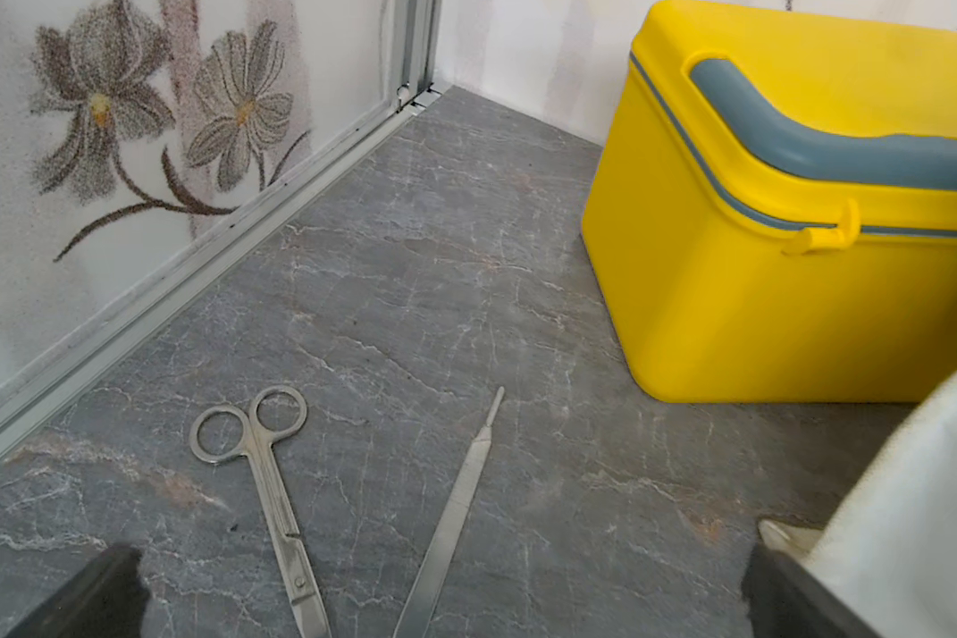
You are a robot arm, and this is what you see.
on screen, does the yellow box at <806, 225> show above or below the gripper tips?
Above.
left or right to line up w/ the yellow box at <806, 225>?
Right.
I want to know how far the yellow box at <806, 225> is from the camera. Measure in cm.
23.1 centimeters.
